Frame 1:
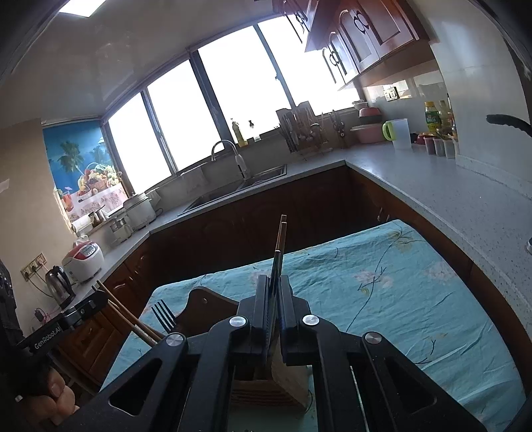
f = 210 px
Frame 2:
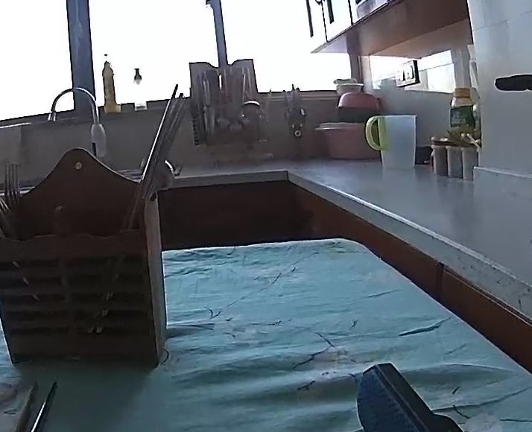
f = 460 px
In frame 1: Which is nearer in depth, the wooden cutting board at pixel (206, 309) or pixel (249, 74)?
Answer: the wooden cutting board at pixel (206, 309)
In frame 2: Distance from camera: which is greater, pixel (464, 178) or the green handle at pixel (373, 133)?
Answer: the green handle at pixel (373, 133)
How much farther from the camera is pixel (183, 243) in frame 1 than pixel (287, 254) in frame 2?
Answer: 0.67 m
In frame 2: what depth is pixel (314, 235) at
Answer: 1.16 m
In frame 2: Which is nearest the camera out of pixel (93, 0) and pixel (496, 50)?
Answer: pixel (496, 50)
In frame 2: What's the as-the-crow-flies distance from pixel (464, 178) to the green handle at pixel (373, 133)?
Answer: 0.37 m
